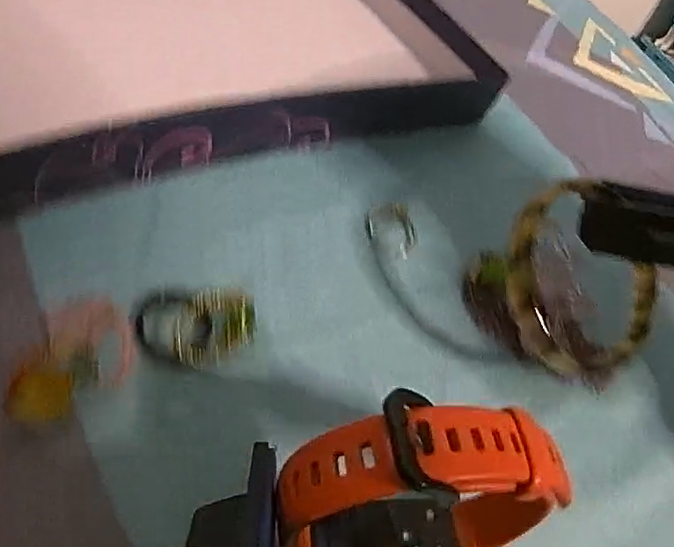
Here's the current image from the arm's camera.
Of the point at [412, 416] and the point at [542, 396], the more distant from the viewpoint is the point at [542, 396].
Judging by eye, the point at [527, 356] is 185 mm from the camera.
The segment joining the point at [527, 356] and the point at [407, 423] has a length of 107 mm.
The distance of the point at [524, 485] from the point at [141, 49] is about 218 mm.
Judging by eye, the point at [524, 485] is 95 mm from the camera.
The segment joining the point at [412, 416] and the point at [372, 346] has a length of 72 mm.
Seen from the camera, the point at [407, 423] lies at a depth of 94 mm.
